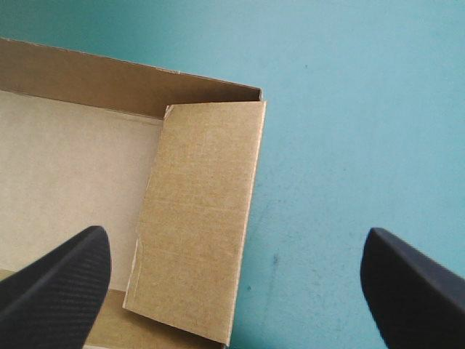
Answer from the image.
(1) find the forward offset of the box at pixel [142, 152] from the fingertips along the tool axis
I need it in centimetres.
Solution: It's 25.2 cm.
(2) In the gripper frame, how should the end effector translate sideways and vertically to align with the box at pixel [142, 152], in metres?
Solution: In the gripper frame, pointing the fingers straight at the box at pixel [142, 152] calls for a shift of 0.096 m left and 0.055 m down.
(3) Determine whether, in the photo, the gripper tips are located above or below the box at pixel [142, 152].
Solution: The gripper tips appear below the box at pixel [142, 152] in the photo.
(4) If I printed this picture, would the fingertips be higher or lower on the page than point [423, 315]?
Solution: In the picture, the fingertips appear higher than point [423, 315].
